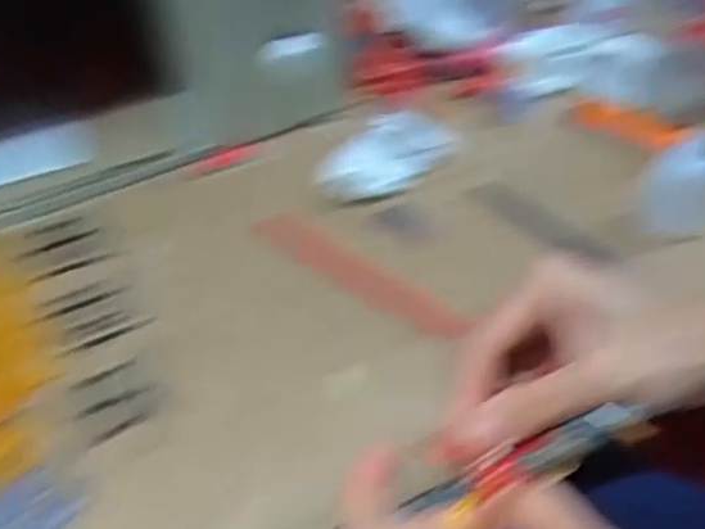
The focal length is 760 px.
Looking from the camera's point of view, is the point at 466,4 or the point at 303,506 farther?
the point at 466,4

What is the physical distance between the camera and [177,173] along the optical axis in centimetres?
52.6

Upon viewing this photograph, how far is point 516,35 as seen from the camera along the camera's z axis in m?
0.568

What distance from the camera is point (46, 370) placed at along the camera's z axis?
0.437 m

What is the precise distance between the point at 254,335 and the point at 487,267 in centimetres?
15.3

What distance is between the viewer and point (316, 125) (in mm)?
549

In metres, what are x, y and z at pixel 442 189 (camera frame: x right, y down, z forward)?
(0.061, -0.051, 0.518)

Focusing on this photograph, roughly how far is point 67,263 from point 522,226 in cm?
29.4

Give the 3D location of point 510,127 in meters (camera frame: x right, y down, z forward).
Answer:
(0.115, -0.100, 0.553)

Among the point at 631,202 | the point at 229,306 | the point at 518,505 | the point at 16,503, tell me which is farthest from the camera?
the point at 631,202

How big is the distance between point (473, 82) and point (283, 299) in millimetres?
234

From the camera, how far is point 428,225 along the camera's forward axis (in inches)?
19.98

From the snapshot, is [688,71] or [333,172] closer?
[333,172]

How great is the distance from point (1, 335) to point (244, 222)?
6.19 inches

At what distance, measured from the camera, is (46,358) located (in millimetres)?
442

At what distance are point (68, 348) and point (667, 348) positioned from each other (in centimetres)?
33.0

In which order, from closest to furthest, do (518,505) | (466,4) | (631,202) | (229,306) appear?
(518,505) → (229,306) → (631,202) → (466,4)

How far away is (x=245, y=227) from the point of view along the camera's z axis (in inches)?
19.30

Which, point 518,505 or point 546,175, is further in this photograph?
point 546,175

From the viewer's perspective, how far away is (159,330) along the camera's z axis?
1.487ft

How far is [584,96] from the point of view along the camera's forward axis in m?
0.569

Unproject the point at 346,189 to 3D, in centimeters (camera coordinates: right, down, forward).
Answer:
(-0.4, -4.9, 50.1)

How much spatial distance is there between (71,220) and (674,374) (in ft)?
1.257
